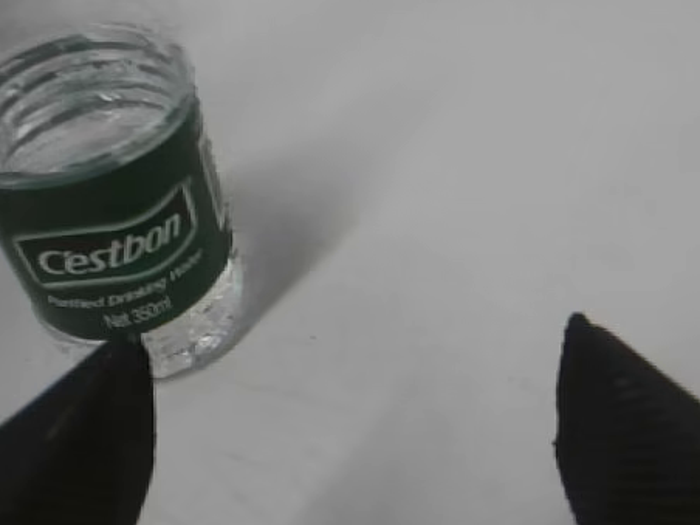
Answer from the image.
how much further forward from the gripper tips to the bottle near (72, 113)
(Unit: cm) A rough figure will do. About 7 cm.
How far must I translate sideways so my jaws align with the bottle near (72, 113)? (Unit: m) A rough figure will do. Left 0.06 m.
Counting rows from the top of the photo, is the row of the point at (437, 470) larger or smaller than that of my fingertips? Larger.
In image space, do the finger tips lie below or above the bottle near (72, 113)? Below.
